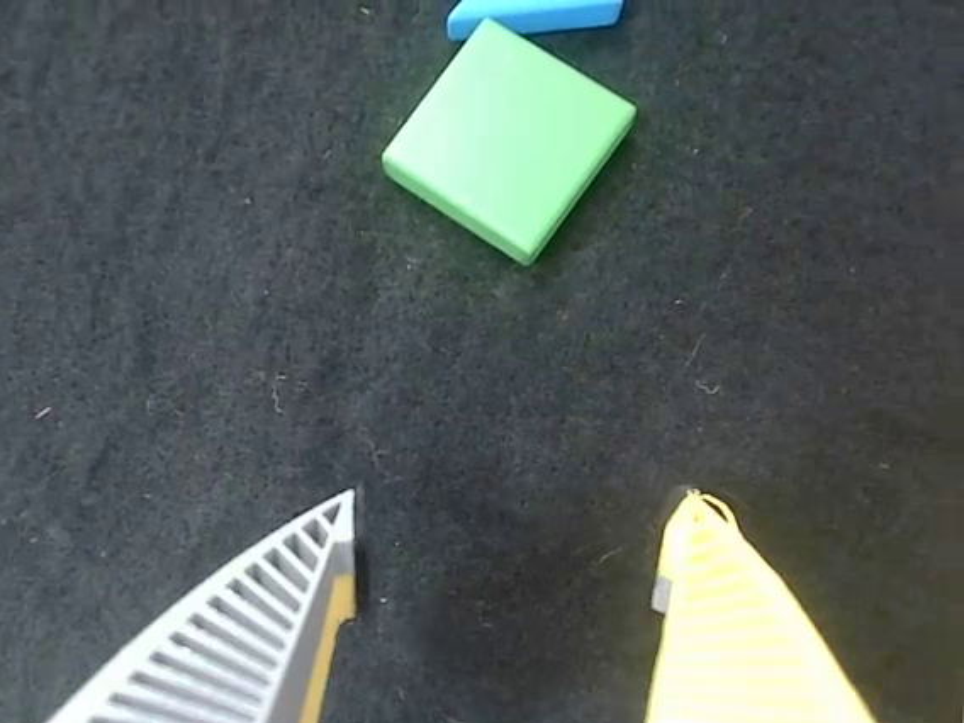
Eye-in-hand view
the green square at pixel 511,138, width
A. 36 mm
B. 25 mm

A. 36 mm

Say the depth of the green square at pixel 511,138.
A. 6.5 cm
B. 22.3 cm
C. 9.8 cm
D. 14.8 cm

D. 14.8 cm

